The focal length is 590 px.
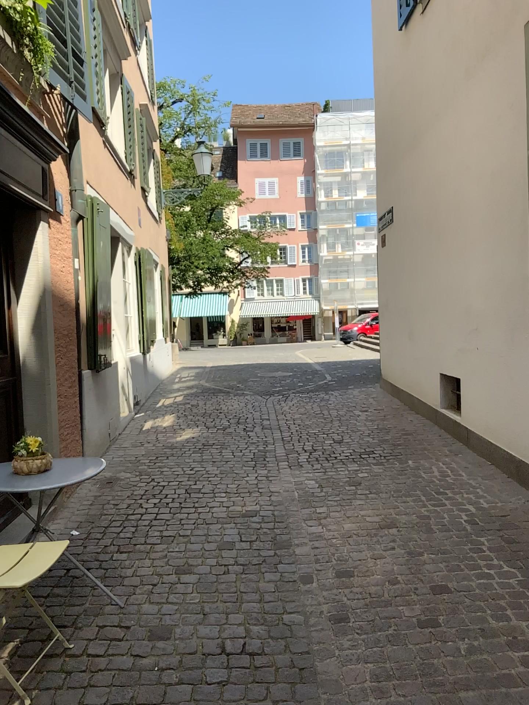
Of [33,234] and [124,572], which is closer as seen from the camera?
[124,572]

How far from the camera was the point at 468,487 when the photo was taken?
4168 mm

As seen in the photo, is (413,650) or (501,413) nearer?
(413,650)

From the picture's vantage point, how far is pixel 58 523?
12.2 ft

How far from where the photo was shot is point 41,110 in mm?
4082

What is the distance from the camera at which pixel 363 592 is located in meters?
2.84

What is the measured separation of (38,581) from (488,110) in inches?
173

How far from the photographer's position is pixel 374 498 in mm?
4098

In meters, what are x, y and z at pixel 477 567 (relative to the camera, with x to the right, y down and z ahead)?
(1.08, 1.11, 3.01)

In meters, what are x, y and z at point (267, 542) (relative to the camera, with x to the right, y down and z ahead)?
(0.01, 1.13, 3.46)

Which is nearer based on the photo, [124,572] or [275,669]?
[275,669]

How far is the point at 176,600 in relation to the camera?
2.82 metres

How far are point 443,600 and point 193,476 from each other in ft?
8.26

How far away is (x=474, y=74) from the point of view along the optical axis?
4695 millimetres

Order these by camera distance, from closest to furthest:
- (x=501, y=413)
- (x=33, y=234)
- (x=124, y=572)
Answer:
1. (x=124, y=572)
2. (x=33, y=234)
3. (x=501, y=413)

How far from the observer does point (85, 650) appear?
7.99 ft

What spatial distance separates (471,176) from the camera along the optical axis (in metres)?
4.85

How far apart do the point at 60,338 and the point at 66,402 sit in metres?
0.47

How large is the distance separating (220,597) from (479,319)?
10.5 feet

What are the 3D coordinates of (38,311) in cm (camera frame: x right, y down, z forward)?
(-157, -27, 407)

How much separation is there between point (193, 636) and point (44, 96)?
3.64m

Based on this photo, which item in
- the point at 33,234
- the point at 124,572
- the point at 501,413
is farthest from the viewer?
the point at 501,413

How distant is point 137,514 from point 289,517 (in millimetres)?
1006
